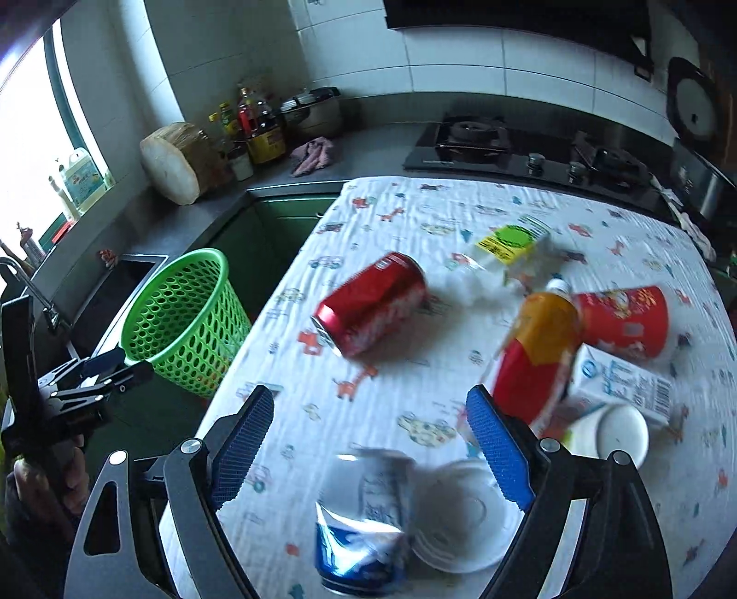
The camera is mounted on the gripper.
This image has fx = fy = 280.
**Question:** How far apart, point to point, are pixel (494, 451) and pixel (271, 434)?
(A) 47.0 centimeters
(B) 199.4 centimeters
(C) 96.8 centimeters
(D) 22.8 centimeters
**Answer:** D

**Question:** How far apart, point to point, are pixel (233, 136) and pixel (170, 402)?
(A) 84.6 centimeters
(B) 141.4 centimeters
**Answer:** A

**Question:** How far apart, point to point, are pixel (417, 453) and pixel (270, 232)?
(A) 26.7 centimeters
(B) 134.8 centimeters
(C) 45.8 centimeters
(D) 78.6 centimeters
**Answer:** D

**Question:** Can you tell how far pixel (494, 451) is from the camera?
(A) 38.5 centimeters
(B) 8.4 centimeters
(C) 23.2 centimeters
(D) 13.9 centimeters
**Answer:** B

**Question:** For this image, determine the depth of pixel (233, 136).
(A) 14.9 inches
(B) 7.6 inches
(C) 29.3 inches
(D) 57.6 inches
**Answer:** C

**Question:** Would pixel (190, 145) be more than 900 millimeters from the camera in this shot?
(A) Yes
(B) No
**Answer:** B

